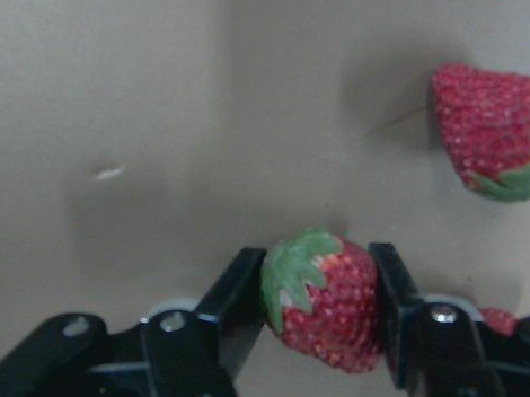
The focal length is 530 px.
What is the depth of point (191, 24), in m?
0.120
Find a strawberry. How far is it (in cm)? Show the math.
Pixel: (504, 122)
Endpoints: (504, 72), (504, 200)
Apparent span = 200 - 72 = 128 px
Actual span ≈ 3.1 cm
Depth = focal length · actual span / apparent span = 530 · 3.1 / 128 = 12.8 cm
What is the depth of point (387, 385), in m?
0.180
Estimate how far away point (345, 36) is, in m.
0.130
